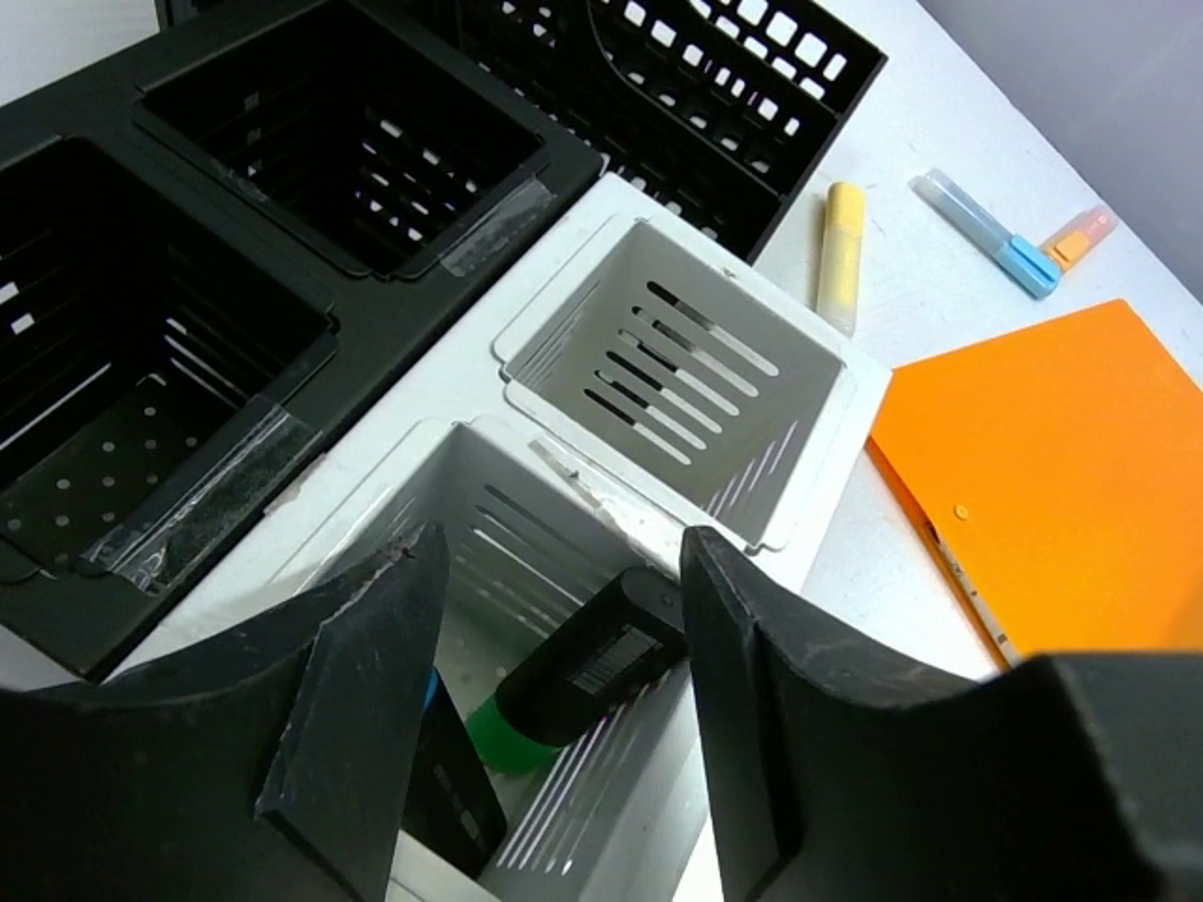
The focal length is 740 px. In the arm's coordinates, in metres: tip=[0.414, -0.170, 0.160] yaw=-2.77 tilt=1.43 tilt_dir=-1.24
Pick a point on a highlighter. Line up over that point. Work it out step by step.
Highlighter: pixel (846, 198)
Spot straight below the gripper: (452, 688)
Error right in the picture ~ 0.206 m
Error up in the picture ~ 0.309 m
Picture right, in the arm's axes = (cos(yaw), sin(yaw)) = (cos(-2.77), sin(-2.77)) = (-0.932, -0.363)
Picture up, in the arm's axes = (-sin(yaw), cos(yaw)) = (0.363, -0.932)
Move = error right * picture right + error up * picture up = 0.206 * (-0.932, -0.363) + 0.309 * (0.363, -0.932) = (-0.080, -0.363) m
Goal = tip + move = (0.414, -0.170) + (-0.080, -0.363) = (0.334, -0.533) m
Length of the move = sqrt((-0.080)**2 + (-0.363)**2) = 0.372 m
Lined up before moving (within 0.02 m)? 0.372 >= 0.02, so no
